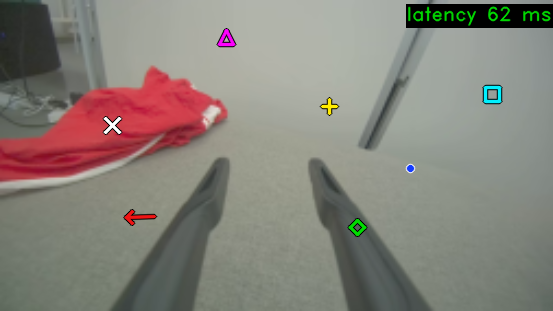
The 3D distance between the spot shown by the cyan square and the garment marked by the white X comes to 38.0 inches.
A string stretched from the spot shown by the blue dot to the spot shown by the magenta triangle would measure 24.7 inches.
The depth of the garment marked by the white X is 11.2 inches.
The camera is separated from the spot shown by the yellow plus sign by 28.2 inches.
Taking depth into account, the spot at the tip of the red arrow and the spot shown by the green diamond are 9.2 inches apart.
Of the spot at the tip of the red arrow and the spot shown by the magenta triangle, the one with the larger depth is the spot shown by the magenta triangle.
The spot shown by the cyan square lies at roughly 24.4 inches from the camera.
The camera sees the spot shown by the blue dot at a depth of 16.0 inches.
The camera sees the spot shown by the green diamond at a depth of 2.7 inches.
